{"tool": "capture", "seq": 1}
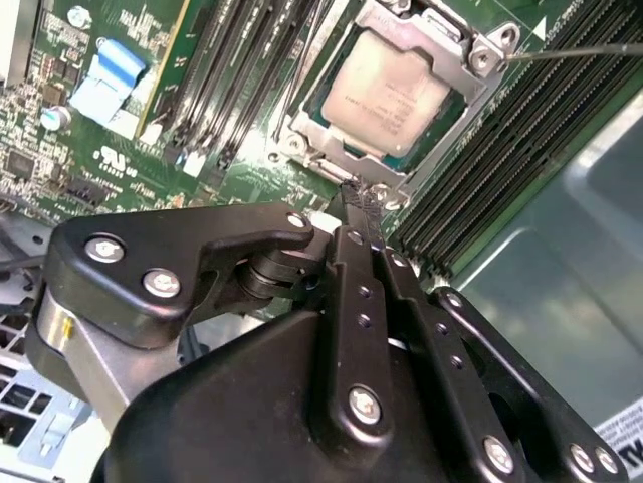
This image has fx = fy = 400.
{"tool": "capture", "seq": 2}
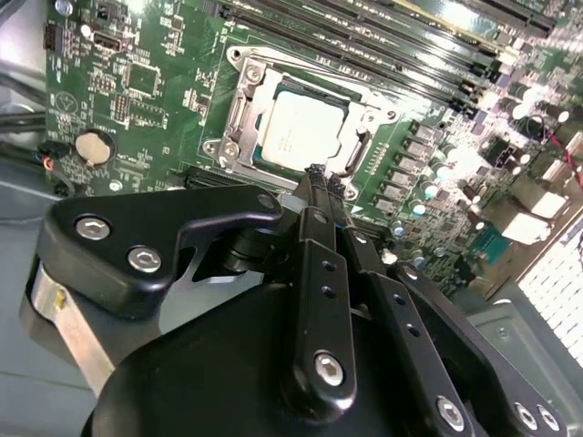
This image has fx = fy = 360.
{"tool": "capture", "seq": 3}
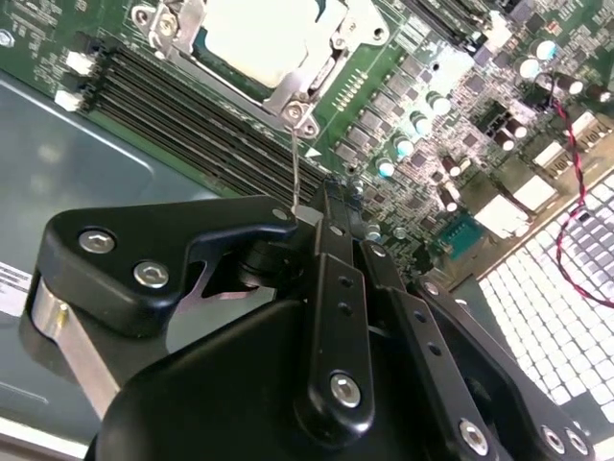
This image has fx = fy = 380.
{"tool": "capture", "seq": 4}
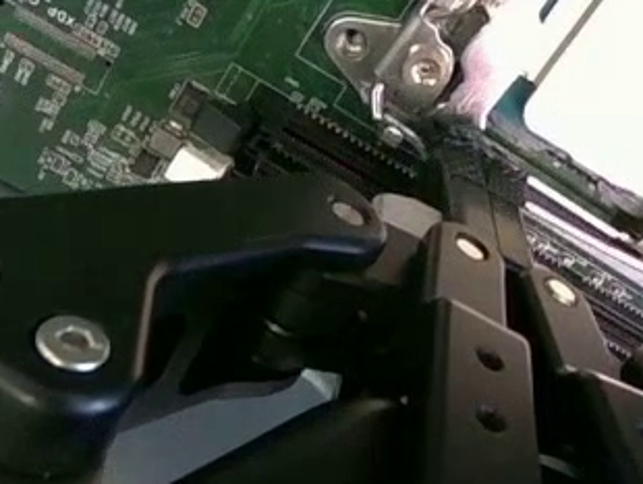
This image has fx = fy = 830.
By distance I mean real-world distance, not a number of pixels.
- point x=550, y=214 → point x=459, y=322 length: 0.072 m
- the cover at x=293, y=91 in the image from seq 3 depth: 0.183 m
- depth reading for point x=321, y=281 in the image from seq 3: 0.087 m
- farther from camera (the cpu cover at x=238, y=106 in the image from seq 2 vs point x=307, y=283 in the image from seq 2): the cpu cover at x=238, y=106 in the image from seq 2
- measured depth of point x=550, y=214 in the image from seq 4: 0.158 m
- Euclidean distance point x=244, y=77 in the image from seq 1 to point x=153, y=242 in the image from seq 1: 0.110 m
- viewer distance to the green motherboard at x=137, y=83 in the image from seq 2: 0.200 m
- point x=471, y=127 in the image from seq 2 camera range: 0.214 m
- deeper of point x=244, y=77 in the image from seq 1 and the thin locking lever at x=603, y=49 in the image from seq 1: point x=244, y=77 in the image from seq 1
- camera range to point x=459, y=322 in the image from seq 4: 0.094 m
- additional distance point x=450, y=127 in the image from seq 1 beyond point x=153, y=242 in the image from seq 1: 0.098 m
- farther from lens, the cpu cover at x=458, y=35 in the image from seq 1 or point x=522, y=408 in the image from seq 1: the cpu cover at x=458, y=35 in the image from seq 1
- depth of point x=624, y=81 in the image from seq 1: 0.164 m
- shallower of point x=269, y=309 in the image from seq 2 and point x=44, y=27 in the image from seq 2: point x=269, y=309 in the image from seq 2
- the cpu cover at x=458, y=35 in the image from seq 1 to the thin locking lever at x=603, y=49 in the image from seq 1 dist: 0.052 m
